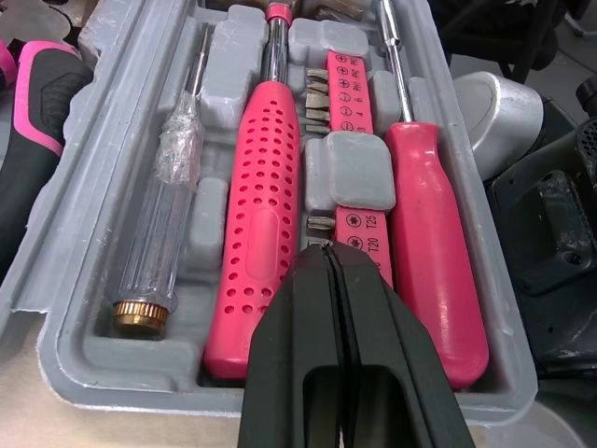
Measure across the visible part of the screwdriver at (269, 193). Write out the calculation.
Physical span: about 2.0 cm
Opposite edges: (230, 188), (298, 198)
Apparent span = sqrt((298 - 230)^2 + (198 - 188)^2) = 69 px
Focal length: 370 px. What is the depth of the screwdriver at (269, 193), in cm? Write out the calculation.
Depth = focal length * physical span / apparent span = 370 * 2.0 / 69 = 10.7 cm
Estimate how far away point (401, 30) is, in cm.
16.2
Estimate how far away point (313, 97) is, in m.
0.138
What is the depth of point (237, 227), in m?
0.101
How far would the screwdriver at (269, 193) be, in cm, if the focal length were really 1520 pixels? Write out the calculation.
Depth = focal length * physical span / apparent span = 1520 * 2.0 / 69 = 44.1 cm
